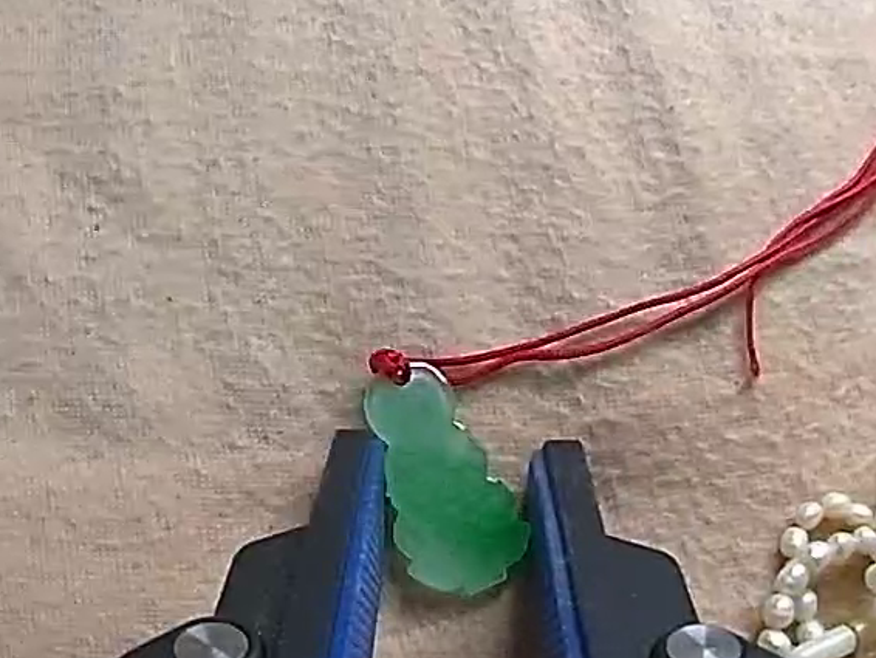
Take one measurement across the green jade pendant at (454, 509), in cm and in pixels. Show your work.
Real span ~ 3.0 cm
Edge pixels: (424, 374), (474, 597)
Span in pixels = sqrt((474 - 424)**2 + (597 - 374)**2) = 229 px
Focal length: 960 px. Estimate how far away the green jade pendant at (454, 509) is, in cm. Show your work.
Distance = focal length * real span / span in pixels = 960 * 3.0 / 229 = 12.6 cm
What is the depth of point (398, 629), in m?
0.111
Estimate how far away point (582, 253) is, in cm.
13.5
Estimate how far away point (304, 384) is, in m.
0.123
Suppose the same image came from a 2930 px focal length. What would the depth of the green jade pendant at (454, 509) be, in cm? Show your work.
Distance = focal length * real span / span in pixels = 2930 * 3.0 / 229 = 38.4 cm
